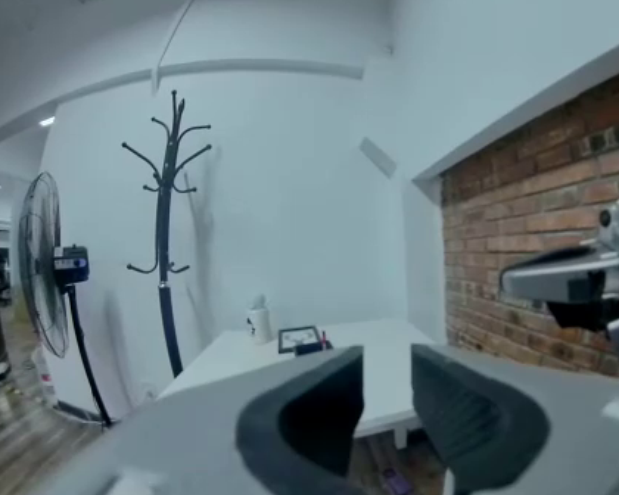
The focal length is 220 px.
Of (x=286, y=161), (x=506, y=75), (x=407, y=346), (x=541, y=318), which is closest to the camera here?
(x=506, y=75)

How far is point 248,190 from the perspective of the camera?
42.32 inches

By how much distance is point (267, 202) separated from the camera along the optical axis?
3.521 ft

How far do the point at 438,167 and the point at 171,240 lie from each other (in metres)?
1.25

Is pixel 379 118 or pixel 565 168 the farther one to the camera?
pixel 379 118

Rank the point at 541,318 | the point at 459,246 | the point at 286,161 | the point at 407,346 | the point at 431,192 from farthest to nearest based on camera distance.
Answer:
the point at 286,161, the point at 431,192, the point at 459,246, the point at 407,346, the point at 541,318

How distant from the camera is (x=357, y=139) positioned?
3.519 ft

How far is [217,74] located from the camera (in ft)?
3.56

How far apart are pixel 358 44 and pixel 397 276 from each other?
135.8 cm

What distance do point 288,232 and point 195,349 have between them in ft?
2.46

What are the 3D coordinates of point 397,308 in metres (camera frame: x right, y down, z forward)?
(0.412, 0.304, 1.000)

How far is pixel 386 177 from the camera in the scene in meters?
1.07

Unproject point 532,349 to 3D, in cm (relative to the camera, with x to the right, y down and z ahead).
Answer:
(61.0, 31.6, 39.7)

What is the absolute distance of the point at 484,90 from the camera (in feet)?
1.32

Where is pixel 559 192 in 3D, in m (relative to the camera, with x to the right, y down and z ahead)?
(0.594, -0.137, 0.312)

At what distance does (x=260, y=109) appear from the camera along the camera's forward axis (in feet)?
3.54

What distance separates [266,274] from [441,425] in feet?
3.40

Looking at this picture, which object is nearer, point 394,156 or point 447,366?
point 447,366

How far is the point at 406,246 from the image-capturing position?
0.92 metres

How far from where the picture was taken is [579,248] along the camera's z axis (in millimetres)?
108

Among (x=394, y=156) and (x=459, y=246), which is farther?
(x=394, y=156)

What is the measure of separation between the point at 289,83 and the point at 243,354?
50.66 inches

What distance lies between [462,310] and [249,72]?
1.62 meters
